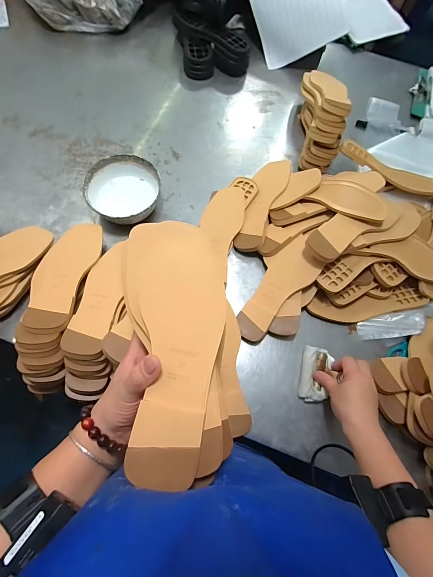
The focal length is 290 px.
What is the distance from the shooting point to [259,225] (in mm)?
602

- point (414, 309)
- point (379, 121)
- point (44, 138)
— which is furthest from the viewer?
point (379, 121)

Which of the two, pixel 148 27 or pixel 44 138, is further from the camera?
pixel 148 27

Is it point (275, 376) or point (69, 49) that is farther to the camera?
point (69, 49)

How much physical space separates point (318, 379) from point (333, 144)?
0.487 meters

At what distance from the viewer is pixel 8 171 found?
0.620m

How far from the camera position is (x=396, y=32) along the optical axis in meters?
0.841

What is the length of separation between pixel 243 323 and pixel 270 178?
32.9cm

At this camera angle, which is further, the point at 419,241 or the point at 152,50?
the point at 152,50

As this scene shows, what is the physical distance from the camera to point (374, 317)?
57.0cm

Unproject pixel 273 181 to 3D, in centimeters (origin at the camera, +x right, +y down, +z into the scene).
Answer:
(12.2, -23.2, 63.3)

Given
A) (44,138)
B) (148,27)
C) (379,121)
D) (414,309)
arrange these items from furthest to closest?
(148,27), (379,121), (44,138), (414,309)

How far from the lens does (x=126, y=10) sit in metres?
0.776

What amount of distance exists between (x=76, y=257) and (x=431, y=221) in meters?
0.698

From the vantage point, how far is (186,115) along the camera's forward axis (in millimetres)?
719

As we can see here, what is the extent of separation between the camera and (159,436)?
0.248m

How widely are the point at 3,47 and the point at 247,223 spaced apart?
0.841 meters

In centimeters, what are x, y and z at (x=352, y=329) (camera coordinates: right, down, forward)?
(26.5, 8.1, 57.5)

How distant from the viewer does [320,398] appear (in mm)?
508

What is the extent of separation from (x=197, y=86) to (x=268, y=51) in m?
0.211

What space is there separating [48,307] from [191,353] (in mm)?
273

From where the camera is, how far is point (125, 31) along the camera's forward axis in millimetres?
793

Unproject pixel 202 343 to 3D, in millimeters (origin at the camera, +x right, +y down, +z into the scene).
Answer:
(-14, 53, 276)
